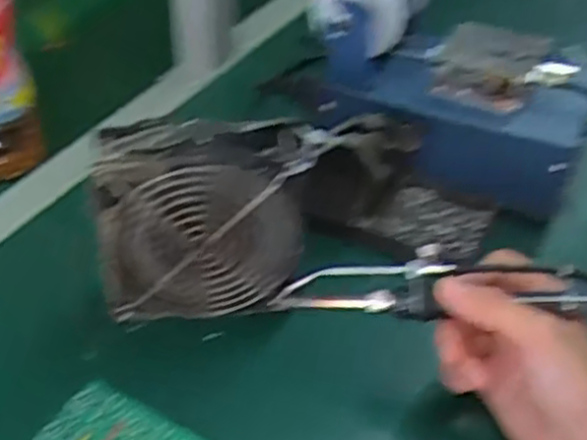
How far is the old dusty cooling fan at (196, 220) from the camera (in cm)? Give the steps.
Opposite edges: (94, 220), (303, 221)
Actual size ≈ 12.6 cm
Size in pixels = √((303 - 94)² + (221 - 220)²) = 209 px
Focal length ≈ 740 px
Distance = focal length × actual size / size in pixels = 740 × 12.6 / 209 = 44.6 cm
